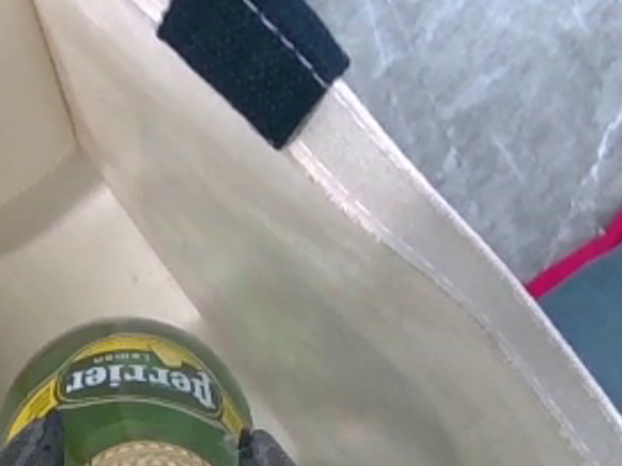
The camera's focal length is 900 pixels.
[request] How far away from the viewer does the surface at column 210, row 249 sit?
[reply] around 347 millimetres
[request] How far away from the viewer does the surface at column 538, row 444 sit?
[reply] around 209 millimetres
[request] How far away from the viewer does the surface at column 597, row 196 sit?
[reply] around 468 millimetres
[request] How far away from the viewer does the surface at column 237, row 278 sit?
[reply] around 338 millimetres
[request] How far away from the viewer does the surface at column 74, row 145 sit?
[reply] around 408 millimetres
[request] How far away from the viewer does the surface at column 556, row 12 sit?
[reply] around 486 millimetres
